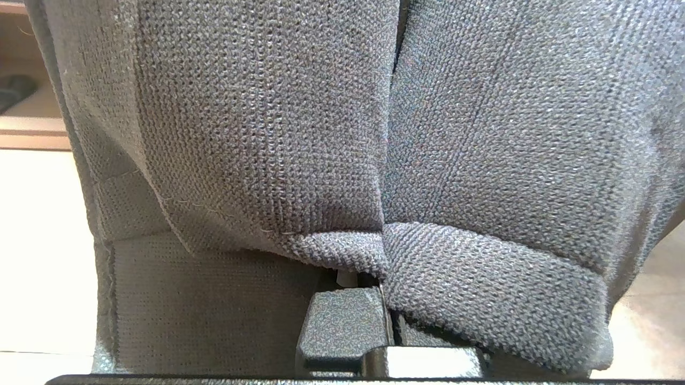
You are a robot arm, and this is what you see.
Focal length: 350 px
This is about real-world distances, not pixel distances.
Going straight from point [41, 260] to point [63, 188] covers 25.4 centimetres.
The vector from point [26, 200] to point [62, 244] has a length of 21.8 centimetres.
In the real scene, point [633, 334] and point [650, 269] are separated by 25.9 centimetres, point to point.
The distance from the camera to point [26, 200] is 93.2 centimetres.
The difference in camera distance, point [650, 269] minus point [41, 260], is 15.9 centimetres.
Between point [63, 188] and point [633, 334], the one closer to the camera is point [633, 334].
The distance between the lens and point [31, 193] is 95.2 centimetres.
